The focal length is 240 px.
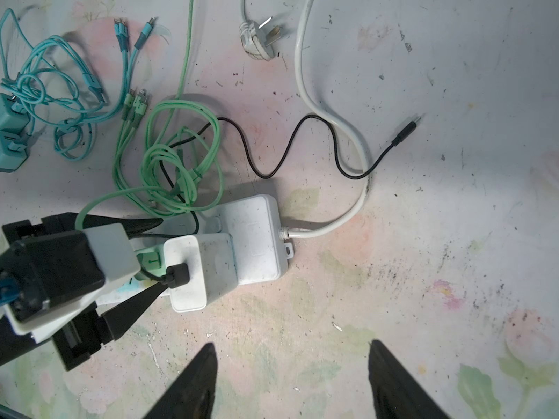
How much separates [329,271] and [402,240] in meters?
0.07

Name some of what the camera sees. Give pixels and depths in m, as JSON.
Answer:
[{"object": "loose white three-pin plug", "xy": [257, 39], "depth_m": 0.240}, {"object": "white adapter", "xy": [198, 272], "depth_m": 0.185}]

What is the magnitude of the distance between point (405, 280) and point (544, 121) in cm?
16.6

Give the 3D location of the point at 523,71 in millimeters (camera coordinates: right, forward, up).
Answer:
(202, 192, 108)

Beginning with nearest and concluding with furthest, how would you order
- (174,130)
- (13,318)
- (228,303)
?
(13,318) → (228,303) → (174,130)

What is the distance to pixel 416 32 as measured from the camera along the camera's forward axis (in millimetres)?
218

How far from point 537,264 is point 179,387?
0.27 metres

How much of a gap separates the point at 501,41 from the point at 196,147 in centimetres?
30.7

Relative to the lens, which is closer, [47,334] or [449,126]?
[47,334]

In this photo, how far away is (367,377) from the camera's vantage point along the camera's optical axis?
22.1 cm

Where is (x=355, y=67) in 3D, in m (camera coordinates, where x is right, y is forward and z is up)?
(0.075, 0.234, 0.130)

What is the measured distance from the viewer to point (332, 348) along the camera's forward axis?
232 millimetres

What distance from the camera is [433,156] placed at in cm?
21.0

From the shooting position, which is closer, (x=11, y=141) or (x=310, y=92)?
(x=310, y=92)

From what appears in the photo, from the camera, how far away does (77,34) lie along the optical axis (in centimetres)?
35.5

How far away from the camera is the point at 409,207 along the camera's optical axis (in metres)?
0.21

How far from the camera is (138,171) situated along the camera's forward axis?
316mm

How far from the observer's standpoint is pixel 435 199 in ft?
0.68
